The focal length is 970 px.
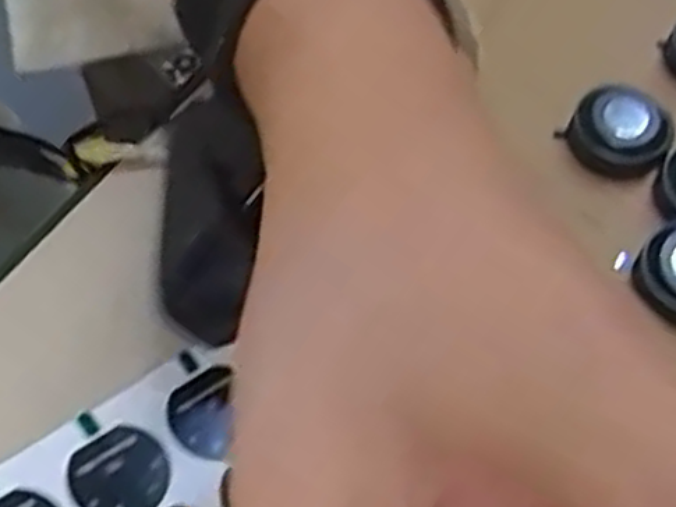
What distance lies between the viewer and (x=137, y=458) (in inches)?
9.78

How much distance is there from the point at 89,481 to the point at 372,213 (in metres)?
0.13

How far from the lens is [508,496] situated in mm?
122

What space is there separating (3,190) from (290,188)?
10.59 inches

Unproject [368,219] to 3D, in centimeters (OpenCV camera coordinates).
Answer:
(0.5, -0.5, 15.1)

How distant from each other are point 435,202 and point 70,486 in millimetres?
142

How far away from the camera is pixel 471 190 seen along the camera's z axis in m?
0.15

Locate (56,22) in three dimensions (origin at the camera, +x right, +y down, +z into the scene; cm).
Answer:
(-7.9, -6.5, 29.0)

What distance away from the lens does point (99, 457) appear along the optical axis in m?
0.25

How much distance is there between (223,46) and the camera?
0.649 ft

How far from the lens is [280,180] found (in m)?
0.16

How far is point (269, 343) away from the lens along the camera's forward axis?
0.469ft

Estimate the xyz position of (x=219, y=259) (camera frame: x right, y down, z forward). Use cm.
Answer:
(-2.5, 0.2, 21.1)

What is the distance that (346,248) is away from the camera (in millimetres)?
149

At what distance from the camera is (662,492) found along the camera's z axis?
111 mm
